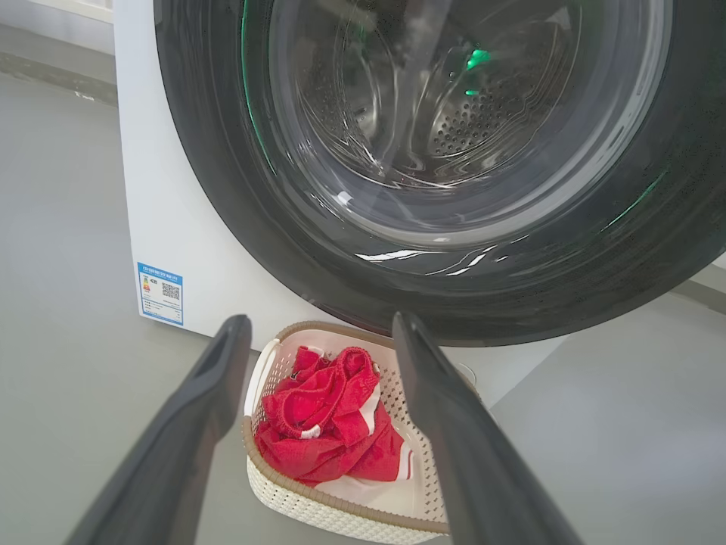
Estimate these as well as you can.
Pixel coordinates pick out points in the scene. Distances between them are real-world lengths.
- direct distance point (x=252, y=496)–point (x=566, y=278): 43.0 cm
- closer to viewer point (x=625, y=70) vs point (x=398, y=449): Point (x=625, y=70)
- real distance point (x=625, y=70) to point (x=437, y=75): 15.3 cm
- nearer item, point (x=268, y=253) vs point (x=162, y=48): Point (x=162, y=48)
- sensor-to-point (x=437, y=75) distance: 35.2 cm
- lens-to-point (x=566, y=278) distance: 37.9 cm
- distance camera to point (x=252, y=496): 43.5 cm
